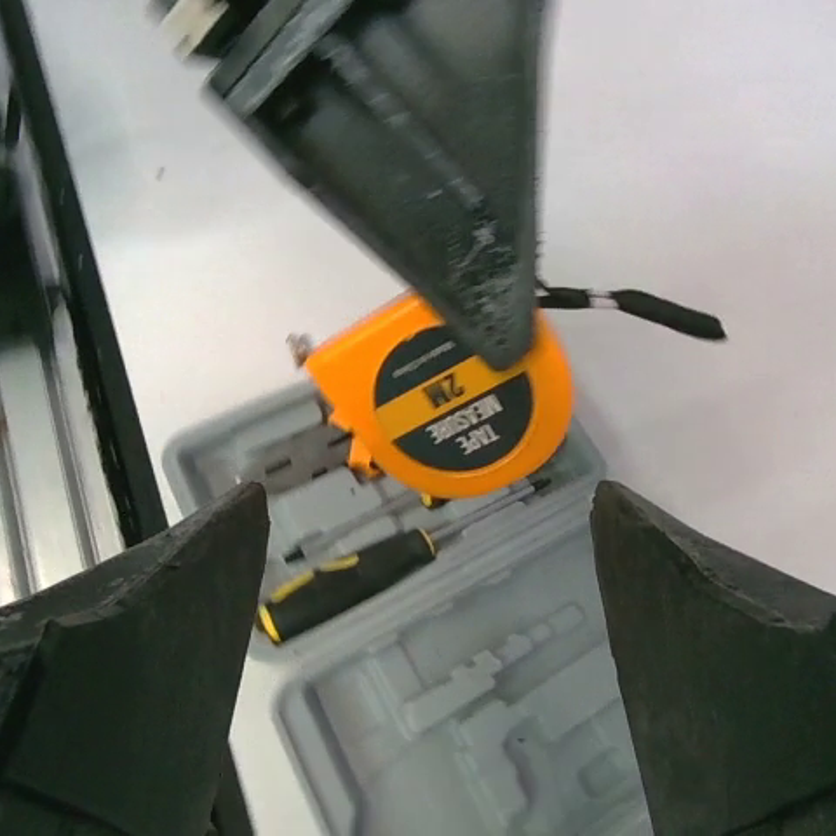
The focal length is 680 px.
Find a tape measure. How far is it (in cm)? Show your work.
Position in the image: (457, 427)
Opposite edges: (351, 439), (558, 343)
Size in the image = sqrt((558 - 351)^2 + (439 - 343)^2) = 228 px
Actual size ≈ 5.9 cm
Depth = focal length * actual size / size in the image = 680 * 5.9 / 228 = 17.6 cm
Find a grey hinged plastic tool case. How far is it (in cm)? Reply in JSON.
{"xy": [464, 688], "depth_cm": 30.3}
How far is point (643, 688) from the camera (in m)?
0.113
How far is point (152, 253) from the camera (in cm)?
40.4
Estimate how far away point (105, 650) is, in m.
0.074
